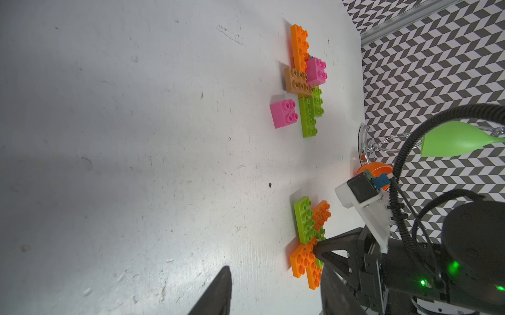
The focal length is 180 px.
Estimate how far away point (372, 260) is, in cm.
19.7
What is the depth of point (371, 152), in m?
0.61
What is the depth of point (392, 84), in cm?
66.3
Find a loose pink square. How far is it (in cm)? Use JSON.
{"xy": [283, 113], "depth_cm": 24.3}
